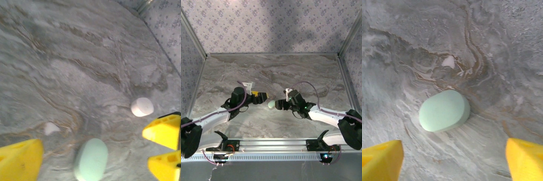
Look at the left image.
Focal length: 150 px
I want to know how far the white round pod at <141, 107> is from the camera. I'd estimate 32.5 cm.
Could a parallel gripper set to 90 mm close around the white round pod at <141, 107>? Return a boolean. true
